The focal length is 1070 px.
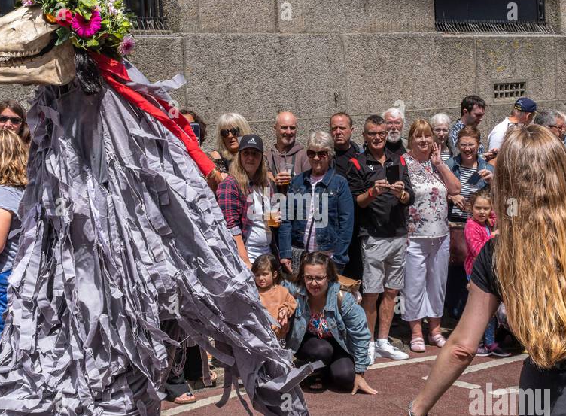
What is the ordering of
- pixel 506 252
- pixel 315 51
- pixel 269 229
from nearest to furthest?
pixel 506 252 → pixel 269 229 → pixel 315 51

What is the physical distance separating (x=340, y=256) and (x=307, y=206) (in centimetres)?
48

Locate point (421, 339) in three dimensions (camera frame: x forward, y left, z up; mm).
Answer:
(8972, -1165, -1104)

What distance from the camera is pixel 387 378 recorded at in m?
8.00

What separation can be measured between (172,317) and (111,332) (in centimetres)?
30

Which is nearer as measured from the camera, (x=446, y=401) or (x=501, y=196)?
(x=501, y=196)

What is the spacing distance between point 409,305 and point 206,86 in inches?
119

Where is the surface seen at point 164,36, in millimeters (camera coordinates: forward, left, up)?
(10164, 1115, 1612)

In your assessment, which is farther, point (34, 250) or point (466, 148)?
point (466, 148)

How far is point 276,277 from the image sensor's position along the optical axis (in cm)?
778

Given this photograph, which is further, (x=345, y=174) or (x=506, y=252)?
(x=345, y=174)

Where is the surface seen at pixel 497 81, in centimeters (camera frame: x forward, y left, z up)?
(1323, -263, 155)

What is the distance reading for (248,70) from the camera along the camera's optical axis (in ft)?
35.2

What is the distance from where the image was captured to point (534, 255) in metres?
3.49

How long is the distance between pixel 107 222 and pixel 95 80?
564 millimetres

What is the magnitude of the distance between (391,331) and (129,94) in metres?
5.81

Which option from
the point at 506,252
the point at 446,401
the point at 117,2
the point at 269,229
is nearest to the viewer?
the point at 506,252

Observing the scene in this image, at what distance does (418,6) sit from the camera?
1249 centimetres

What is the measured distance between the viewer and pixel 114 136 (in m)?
4.21

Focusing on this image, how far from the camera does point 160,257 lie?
4.22m

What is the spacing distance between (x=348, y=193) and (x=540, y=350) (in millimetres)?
5165

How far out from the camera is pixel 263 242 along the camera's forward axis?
27.7ft

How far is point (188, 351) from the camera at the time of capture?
25.2 feet
